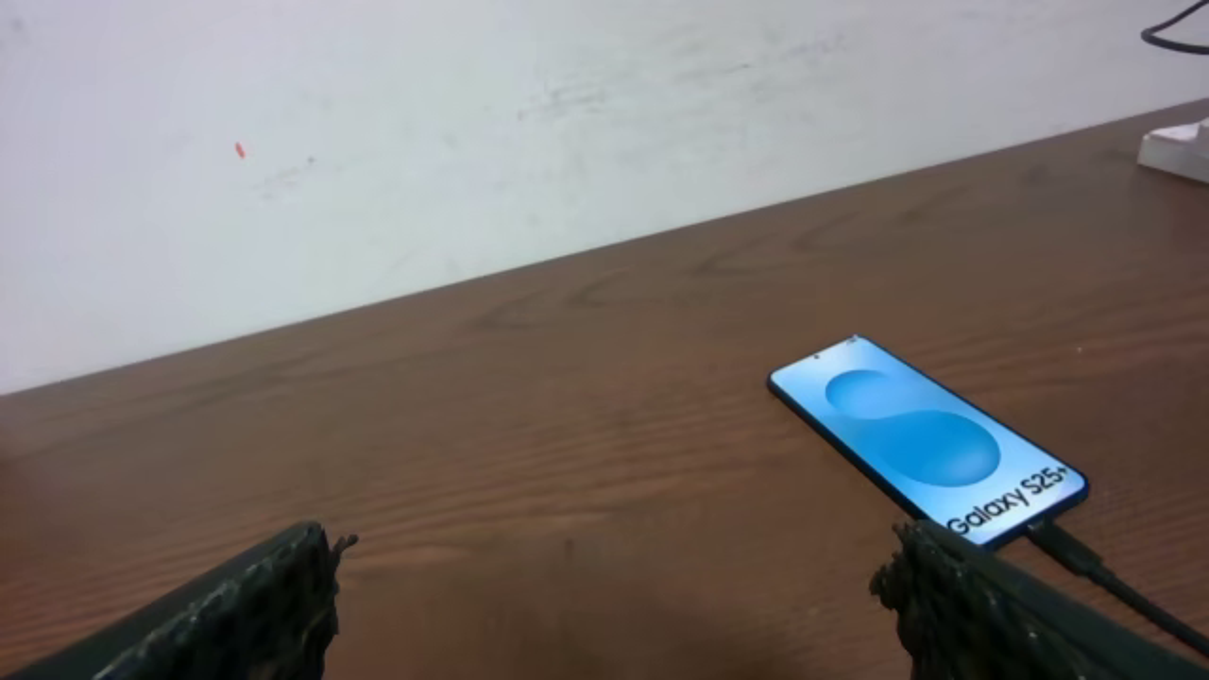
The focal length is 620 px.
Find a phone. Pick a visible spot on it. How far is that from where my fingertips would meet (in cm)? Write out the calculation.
Where the fingertips would meet: pixel (603, 557), depth ≈ 9.5 cm
Phone: pixel (968, 475), depth ≈ 29.0 cm
Ahead = object depth − fingertip depth = 29.0 − 9.5 = 19.5 cm
Right of the fingertips ≈ 17.2 cm
Down from the fingertips ≈ 3.0 cm
Distance = √(ahead² + right² + down²) = √(19.5² + 17.2² + 3.0²) = 26.2 cm
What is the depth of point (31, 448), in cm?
48.9
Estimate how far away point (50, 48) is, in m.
0.46
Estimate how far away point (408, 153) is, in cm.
54.2
